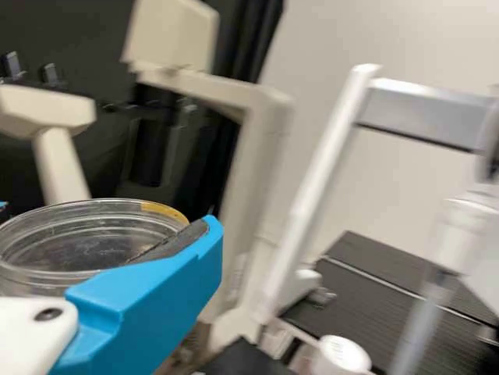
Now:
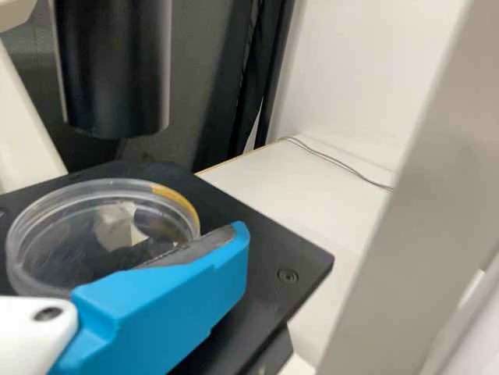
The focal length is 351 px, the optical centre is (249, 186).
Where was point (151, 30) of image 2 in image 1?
[163, 146]
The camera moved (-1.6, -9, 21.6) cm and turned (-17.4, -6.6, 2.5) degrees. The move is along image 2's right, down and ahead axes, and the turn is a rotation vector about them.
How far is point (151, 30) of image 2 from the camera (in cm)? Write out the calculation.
Same point in image 1: (163, 146)
Lens distortion: small
Corrected for the turn = (163, 146) rotated by (17.4, 6.6, -2.5) degrees = (196, 36)
Disparity in x = 196 - 151 = 45 px
Pixels from centre = 196 - 249 = -53 px
Depth = (focal length · move right - pixels from centre · move ahead) / disparity = (351 · (-1.6) - (-53) · 21.6) / 45 = (-561.6 - (-1144.8)) / 45 = 583.2 / 45 = 13.0 cm
